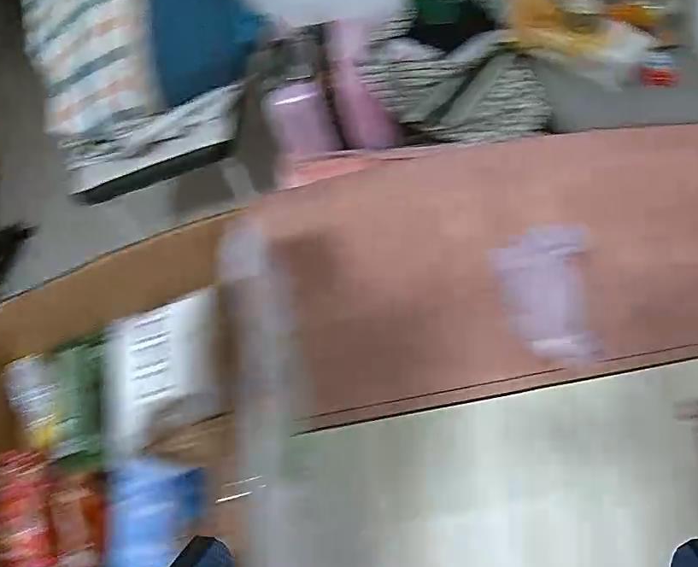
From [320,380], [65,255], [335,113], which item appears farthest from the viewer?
[65,255]

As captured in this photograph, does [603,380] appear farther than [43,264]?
No

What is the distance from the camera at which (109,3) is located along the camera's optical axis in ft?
3.141

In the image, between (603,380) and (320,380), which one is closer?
(603,380)

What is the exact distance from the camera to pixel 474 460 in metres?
0.336

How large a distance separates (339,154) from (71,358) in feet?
2.433

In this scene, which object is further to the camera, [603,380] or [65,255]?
[65,255]

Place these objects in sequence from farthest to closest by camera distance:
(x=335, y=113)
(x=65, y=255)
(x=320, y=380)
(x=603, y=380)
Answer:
(x=65, y=255), (x=335, y=113), (x=320, y=380), (x=603, y=380)

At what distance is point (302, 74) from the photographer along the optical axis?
976 millimetres

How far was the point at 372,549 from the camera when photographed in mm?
325

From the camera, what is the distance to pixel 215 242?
15.17 inches

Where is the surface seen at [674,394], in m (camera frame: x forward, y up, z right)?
(0.317, -0.073, 0.231)

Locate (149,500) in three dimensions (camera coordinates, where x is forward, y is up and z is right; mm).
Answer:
(340, -148, -151)

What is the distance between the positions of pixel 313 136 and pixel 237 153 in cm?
22.1

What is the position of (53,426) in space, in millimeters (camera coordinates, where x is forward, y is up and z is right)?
(405, -110, -270)

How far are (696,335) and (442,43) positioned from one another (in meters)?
0.866

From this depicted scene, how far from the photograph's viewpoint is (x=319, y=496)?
13.89 inches

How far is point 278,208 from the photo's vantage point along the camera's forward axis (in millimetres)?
496

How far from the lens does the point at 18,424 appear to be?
45.6 cm

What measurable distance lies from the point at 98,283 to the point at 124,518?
0.185 meters

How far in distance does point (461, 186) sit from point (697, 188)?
0.710 feet

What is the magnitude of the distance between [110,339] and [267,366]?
201mm

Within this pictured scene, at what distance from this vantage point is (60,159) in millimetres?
2073
